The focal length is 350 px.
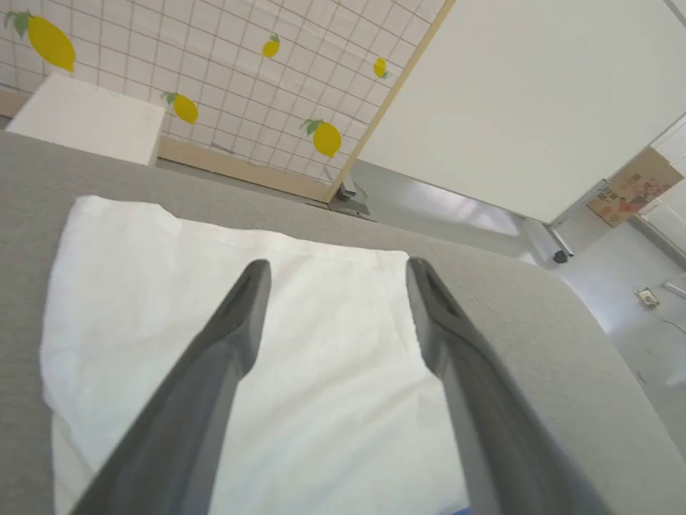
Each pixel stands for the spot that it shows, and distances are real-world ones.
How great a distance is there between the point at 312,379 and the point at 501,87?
112.5 centimetres

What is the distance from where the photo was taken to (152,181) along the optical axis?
333 millimetres

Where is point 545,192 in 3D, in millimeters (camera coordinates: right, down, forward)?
(839, -274, 1482)

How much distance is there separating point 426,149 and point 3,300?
1.180 metres

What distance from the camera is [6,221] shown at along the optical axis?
0.236 m

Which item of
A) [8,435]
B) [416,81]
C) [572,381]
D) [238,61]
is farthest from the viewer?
[416,81]

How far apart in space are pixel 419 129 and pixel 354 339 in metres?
0.981

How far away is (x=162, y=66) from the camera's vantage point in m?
0.684

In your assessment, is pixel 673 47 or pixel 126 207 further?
pixel 673 47

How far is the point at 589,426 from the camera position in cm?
41.1

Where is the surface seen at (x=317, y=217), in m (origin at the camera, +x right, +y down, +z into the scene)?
(-0.032, -0.050, 0.427)

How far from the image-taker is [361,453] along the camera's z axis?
10.02 inches

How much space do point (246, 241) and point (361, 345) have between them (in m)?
0.142

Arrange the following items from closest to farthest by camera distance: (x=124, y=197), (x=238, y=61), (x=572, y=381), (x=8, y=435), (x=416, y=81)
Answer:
(x=8, y=435), (x=124, y=197), (x=572, y=381), (x=238, y=61), (x=416, y=81)

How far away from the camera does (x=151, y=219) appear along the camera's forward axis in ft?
0.931

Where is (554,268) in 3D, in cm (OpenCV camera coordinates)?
(90.5, 4.5, 154.6)

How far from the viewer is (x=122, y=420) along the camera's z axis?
19.3 cm

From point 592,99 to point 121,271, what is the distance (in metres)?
1.441

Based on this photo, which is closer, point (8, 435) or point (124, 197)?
point (8, 435)

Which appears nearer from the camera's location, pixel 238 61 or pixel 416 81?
pixel 238 61

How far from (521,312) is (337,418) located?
1.154ft

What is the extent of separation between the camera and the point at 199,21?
2.082 ft

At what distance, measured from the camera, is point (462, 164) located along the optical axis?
1281 mm
